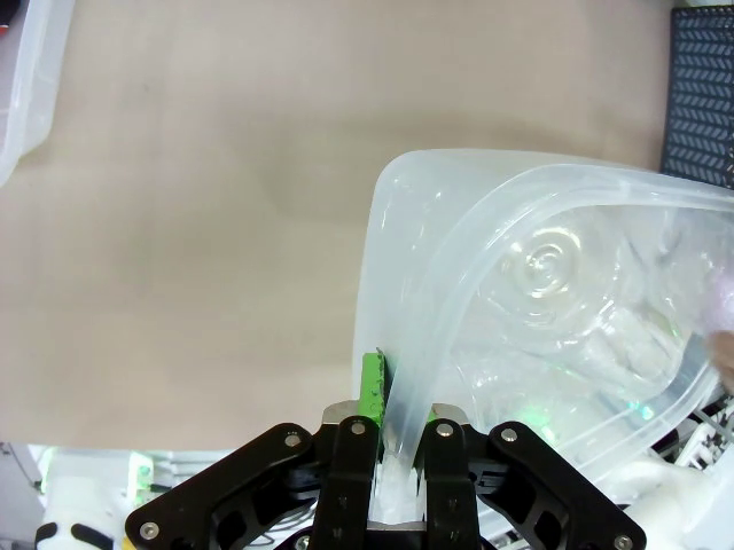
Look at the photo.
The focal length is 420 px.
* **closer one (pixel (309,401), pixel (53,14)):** pixel (53,14)
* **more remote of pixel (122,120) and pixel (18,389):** pixel (18,389)
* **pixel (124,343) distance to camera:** 31.5 centimetres
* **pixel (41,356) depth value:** 29.2 centimetres
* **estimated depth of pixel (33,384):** 29.8 centimetres
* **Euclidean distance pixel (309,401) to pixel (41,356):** 26.6 centimetres
